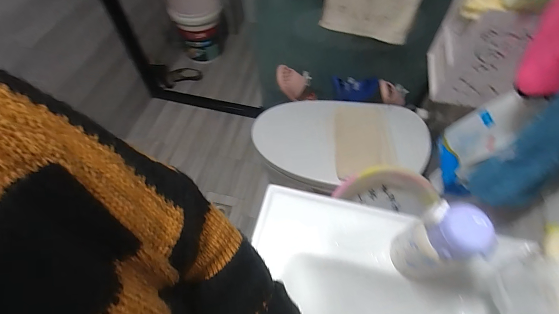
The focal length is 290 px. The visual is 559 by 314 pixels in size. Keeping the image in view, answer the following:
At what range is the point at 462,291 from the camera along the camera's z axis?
1.601 ft

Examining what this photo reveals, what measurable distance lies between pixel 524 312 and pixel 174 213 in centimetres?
42.3

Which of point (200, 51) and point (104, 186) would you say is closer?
point (104, 186)

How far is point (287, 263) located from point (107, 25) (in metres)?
1.396

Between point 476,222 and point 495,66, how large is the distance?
50.3 centimetres

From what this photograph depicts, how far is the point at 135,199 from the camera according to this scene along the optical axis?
0.236 meters

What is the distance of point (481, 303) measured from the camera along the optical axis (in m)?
0.472

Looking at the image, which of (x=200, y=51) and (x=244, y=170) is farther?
(x=200, y=51)

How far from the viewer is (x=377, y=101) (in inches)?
49.66

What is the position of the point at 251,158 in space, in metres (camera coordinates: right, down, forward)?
(-0.155, 0.009, 1.606)

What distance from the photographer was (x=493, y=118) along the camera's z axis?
27.17 inches

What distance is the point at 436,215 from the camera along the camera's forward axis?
365 mm

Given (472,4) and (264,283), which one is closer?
(264,283)

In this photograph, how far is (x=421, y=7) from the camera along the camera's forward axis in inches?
43.86

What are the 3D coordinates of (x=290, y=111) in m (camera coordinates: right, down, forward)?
(0.048, -0.195, 1.248)

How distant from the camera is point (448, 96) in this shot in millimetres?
775

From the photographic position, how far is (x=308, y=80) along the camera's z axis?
1.398 m

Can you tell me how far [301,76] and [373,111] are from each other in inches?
15.60

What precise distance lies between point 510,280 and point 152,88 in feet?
6.343

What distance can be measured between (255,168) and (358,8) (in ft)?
3.004

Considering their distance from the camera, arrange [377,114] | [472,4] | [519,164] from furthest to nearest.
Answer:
[377,114]
[472,4]
[519,164]

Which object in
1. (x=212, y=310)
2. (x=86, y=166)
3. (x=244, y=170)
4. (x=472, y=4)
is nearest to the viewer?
(x=86, y=166)

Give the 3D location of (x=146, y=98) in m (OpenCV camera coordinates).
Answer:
(-0.846, -0.375, 1.853)
